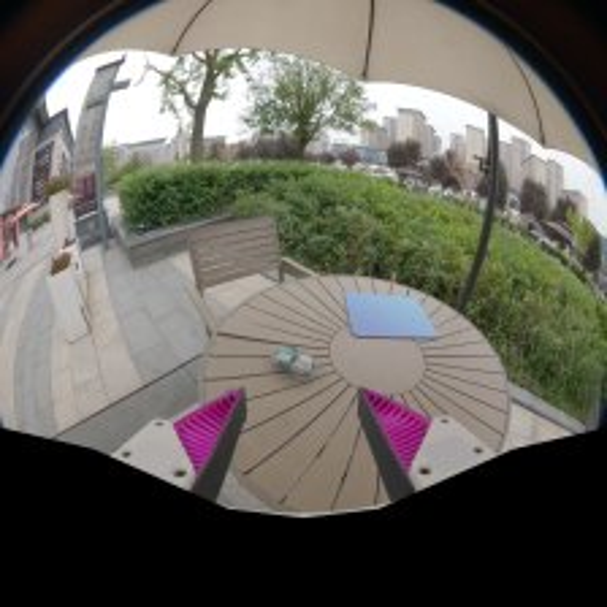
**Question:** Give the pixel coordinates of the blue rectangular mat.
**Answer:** 391,315

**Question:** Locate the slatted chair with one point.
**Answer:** 239,256

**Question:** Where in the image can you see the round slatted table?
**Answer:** 348,359

